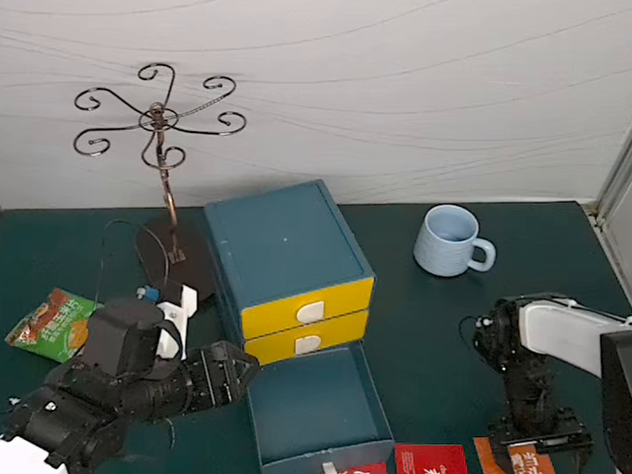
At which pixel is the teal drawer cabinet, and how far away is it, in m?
(294, 277), 0.851 m
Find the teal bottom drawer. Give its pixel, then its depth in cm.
(309, 414), 95.8 cm
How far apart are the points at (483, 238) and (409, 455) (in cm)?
40.1
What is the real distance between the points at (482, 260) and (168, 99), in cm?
58.6
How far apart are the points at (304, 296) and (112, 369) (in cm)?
32.1
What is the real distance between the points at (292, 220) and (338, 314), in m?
0.149
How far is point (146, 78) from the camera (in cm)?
96.7
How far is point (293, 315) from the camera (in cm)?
84.8
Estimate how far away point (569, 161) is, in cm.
119.1
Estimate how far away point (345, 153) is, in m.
1.196
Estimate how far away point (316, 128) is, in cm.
116.3
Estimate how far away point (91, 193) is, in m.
1.221
